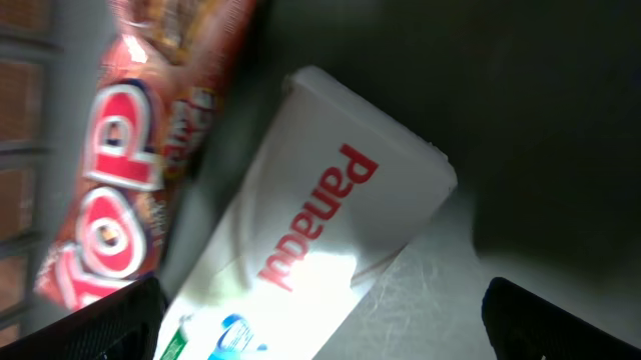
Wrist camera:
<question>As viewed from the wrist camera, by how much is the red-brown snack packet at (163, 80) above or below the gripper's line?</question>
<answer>In the gripper frame, the vertical correction needed to align with the red-brown snack packet at (163, 80) is 5.7 cm up.</answer>
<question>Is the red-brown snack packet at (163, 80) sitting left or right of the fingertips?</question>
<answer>Compared with the jaws, the red-brown snack packet at (163, 80) is off to the left.</answer>
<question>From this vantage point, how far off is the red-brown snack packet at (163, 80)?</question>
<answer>The red-brown snack packet at (163, 80) appears at a camera distance of 9.5 cm.</answer>
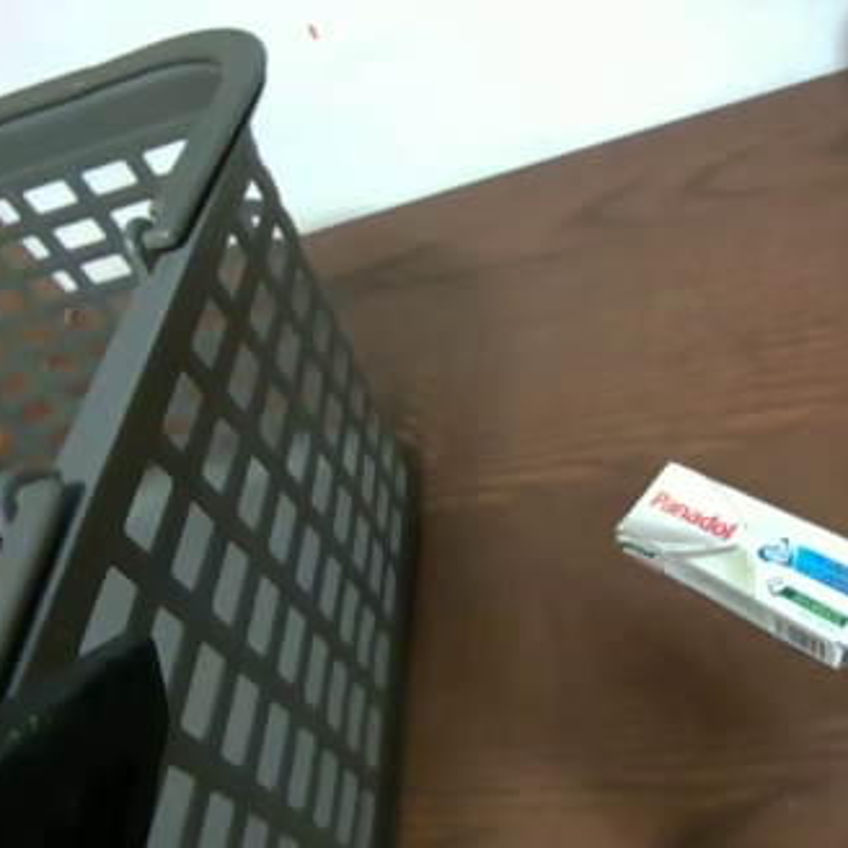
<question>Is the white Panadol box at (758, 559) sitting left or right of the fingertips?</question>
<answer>Compared with the jaws, the white Panadol box at (758, 559) is off to the right.</answer>
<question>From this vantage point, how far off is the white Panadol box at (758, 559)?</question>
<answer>The white Panadol box at (758, 559) appears at a camera distance of 39.0 cm.</answer>
